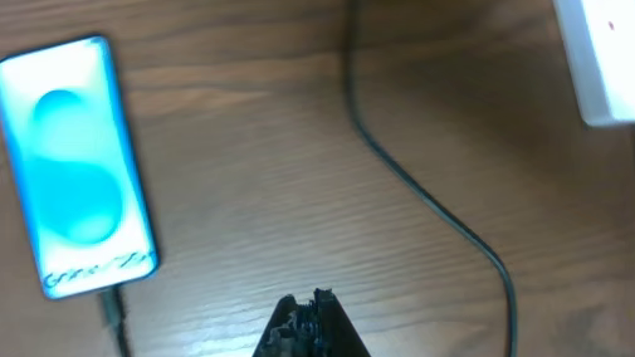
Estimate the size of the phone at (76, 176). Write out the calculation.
True size ~ 15.8 cm
Opposite edges: (45, 47), (103, 287)
Size in pixels = sqrt((103 - 45)**2 + (287 - 47)**2) = 247 px
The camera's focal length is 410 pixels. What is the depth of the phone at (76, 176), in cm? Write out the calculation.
Depth = focal length * true size / size in pixels = 410 * 15.8 / 247 = 26.2 cm
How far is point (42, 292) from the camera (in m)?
0.26
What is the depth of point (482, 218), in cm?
26.4
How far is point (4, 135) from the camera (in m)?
0.26
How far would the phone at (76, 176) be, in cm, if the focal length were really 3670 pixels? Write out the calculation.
Depth = focal length * true size / size in pixels = 3670 * 15.8 / 247 = 234.8 cm
